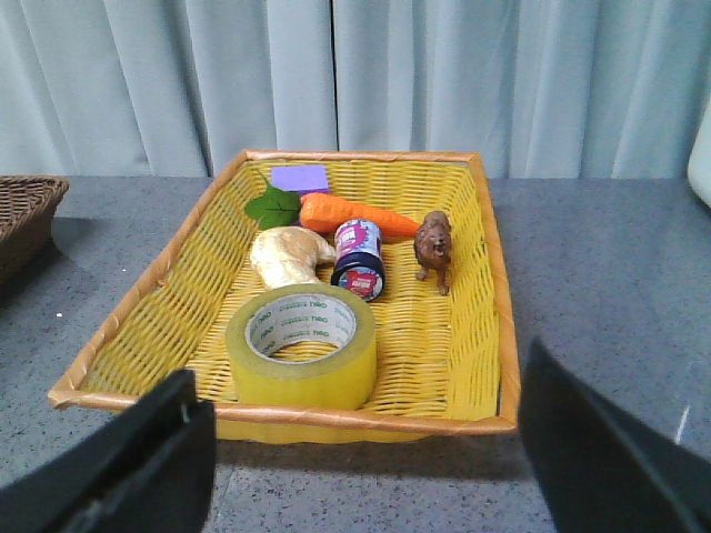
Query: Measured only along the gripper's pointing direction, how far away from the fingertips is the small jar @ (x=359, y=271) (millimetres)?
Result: 356 millimetres
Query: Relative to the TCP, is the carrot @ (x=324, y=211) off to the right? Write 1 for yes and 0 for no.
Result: 0
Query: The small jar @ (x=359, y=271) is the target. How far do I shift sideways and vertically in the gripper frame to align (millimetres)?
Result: 1 millimetre to the right, 116 millimetres down
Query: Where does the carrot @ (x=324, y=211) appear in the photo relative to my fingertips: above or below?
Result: above
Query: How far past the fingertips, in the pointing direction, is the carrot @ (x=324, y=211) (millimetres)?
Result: 434 millimetres
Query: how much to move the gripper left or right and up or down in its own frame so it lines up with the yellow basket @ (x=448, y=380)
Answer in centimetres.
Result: 6.8 centimetres to the right, 16.7 centimetres down
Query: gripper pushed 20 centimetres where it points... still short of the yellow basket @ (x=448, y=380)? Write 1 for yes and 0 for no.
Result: 1
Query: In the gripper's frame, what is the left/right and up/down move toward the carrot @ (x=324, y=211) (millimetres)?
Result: 34 millimetres to the left, 83 millimetres down
